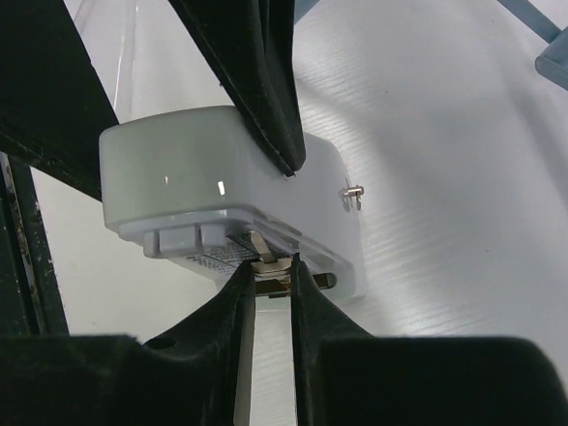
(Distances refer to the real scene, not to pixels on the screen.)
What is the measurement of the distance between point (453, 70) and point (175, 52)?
0.22m

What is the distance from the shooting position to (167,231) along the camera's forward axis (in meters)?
0.09

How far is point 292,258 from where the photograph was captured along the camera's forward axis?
140 millimetres

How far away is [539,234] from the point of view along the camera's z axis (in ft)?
0.82

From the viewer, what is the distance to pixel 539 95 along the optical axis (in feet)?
0.86

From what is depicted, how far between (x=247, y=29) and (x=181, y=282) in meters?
0.25

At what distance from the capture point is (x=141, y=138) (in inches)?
3.53

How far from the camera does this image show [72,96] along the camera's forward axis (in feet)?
0.34

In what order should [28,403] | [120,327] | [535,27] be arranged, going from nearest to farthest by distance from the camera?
[28,403], [535,27], [120,327]

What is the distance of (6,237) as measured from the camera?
32.5 centimetres

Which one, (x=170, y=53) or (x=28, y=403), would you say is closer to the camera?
(x=28, y=403)

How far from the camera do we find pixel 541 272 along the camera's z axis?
247mm

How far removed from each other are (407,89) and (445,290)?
0.480 feet

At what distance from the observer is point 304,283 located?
4.60 inches

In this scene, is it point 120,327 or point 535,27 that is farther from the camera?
point 120,327

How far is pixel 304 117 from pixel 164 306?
179 mm

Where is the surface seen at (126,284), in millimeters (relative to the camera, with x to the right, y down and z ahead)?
(-124, 56, 299)

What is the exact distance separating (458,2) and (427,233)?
0.567ft

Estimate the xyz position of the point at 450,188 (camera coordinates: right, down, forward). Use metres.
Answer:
(0.117, -0.017, 0.264)

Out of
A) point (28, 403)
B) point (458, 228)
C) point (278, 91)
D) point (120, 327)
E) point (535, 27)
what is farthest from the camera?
point (120, 327)

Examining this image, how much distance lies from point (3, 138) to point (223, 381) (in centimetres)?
7.3

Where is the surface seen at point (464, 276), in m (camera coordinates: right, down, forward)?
(0.124, 0.043, 0.255)

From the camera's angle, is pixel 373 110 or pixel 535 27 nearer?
pixel 535 27
